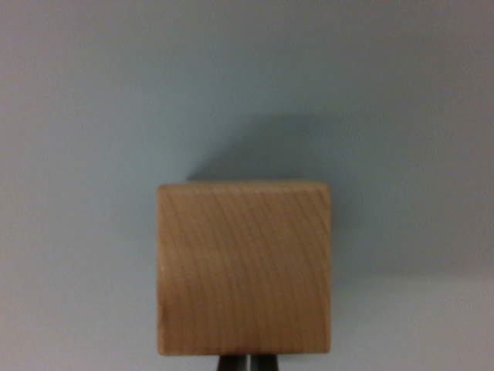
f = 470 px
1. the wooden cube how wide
4.3 centimetres.
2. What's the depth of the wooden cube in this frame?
11.7 centimetres.
